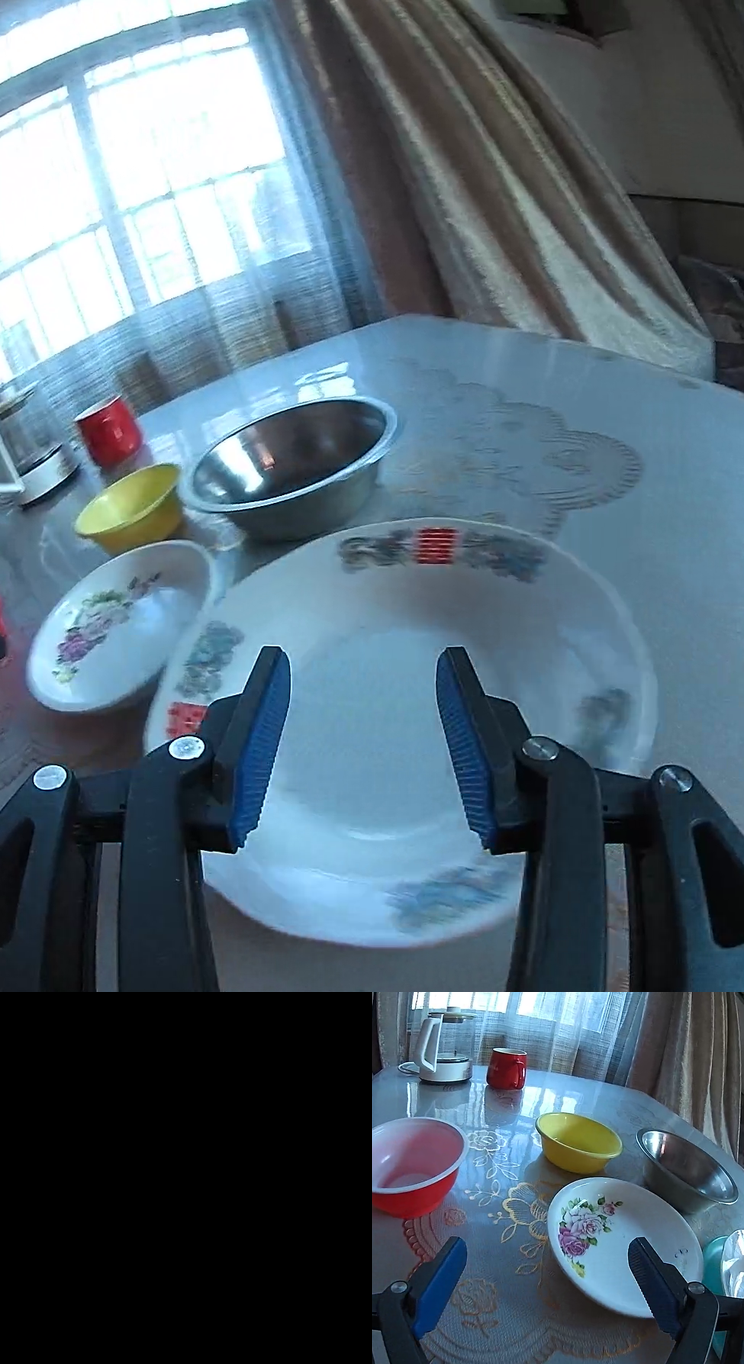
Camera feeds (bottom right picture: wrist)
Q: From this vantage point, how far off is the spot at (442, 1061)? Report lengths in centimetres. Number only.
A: 40.9
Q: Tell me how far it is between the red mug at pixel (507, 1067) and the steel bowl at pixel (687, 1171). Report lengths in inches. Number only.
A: 15.4
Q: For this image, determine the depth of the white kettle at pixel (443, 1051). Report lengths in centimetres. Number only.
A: 43.5
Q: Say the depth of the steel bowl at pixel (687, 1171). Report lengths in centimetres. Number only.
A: 33.4
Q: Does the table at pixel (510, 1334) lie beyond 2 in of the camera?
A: Yes
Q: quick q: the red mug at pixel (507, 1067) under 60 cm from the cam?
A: Yes
